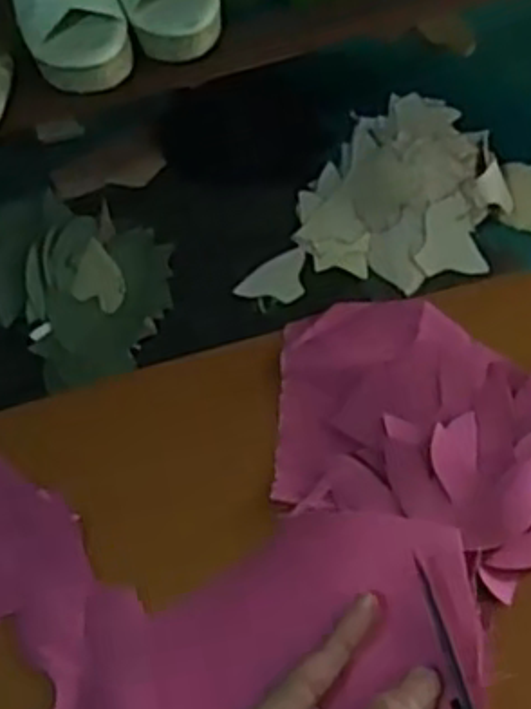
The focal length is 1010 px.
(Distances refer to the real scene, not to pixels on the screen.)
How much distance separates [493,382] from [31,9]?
48.3 centimetres

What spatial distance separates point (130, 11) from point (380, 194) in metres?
0.325

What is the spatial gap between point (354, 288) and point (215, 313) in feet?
0.661

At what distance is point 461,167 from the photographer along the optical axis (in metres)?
1.038

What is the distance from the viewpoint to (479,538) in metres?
0.759

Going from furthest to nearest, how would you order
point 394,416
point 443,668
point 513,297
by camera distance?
point 513,297 > point 394,416 > point 443,668

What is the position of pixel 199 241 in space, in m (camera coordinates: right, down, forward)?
(-0.075, -0.127, 1.178)

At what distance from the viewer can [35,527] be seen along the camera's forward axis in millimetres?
813

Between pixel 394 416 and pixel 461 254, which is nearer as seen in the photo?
pixel 394 416

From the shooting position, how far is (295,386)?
86.2 cm

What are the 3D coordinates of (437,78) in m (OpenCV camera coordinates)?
(0.198, -0.312, 1.195)

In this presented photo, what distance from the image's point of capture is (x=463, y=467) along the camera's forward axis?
2.599 feet

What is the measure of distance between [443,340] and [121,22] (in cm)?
37.2

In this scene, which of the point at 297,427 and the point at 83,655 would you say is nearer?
the point at 83,655

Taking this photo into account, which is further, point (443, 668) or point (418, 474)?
point (418, 474)

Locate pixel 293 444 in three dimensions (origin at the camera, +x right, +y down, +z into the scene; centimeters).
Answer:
(2.3, 7.4, 82.9)

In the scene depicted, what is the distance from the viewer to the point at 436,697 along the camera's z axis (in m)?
0.410

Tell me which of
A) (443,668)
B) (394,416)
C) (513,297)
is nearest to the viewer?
(443,668)

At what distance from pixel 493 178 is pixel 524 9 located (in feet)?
0.964

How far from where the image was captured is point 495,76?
3.883 ft

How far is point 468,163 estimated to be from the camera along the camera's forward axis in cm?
104.0

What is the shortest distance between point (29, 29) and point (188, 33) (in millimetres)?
129

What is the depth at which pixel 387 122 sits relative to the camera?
106.9cm
